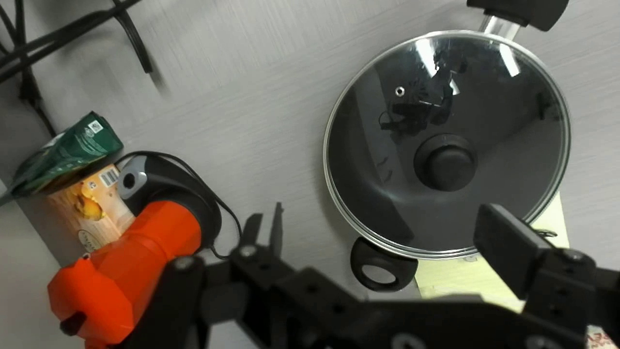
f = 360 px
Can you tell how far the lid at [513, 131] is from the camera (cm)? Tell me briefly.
The lid at [513, 131] sits about 37.8cm away.

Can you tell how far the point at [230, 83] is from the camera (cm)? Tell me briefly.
The point at [230, 83] sits about 52.2cm away.

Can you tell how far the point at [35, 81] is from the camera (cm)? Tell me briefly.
The point at [35, 81] sits about 56.9cm away.

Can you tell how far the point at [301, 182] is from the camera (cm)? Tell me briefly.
The point at [301, 182] sits about 56.1cm away.

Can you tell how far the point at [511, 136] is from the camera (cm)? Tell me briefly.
The point at [511, 136] sits about 38.1cm away.

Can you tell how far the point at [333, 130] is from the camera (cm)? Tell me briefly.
The point at [333, 130] sits about 40.2cm away.

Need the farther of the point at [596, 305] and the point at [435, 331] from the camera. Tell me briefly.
Looks like the point at [596, 305].

